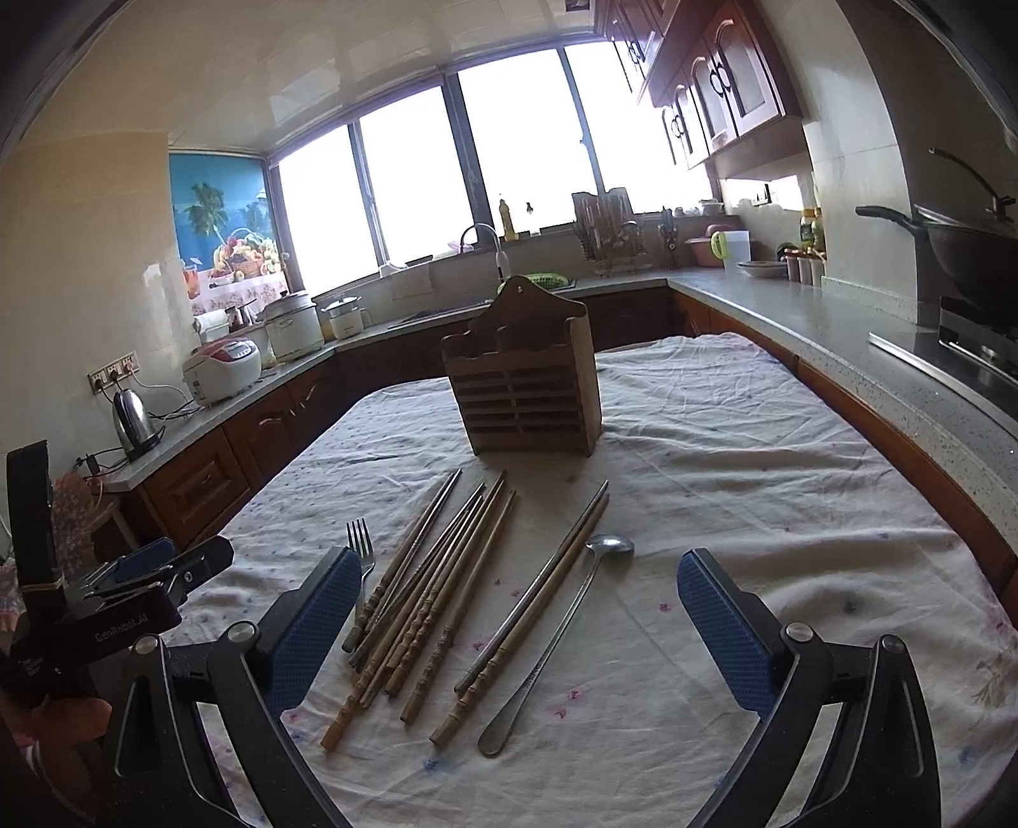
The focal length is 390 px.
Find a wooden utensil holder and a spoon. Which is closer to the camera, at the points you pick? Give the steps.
Wooden utensil holder: at (521, 372), depth ~ 37.9 cm
Spoon: at (493, 740), depth ~ 15.4 cm
Comparison: 15.4 < 37.9
Closer: spoon
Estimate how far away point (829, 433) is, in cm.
30.9
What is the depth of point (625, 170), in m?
1.658
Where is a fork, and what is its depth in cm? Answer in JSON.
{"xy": [358, 535], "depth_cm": 33.9}
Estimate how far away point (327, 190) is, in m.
1.883
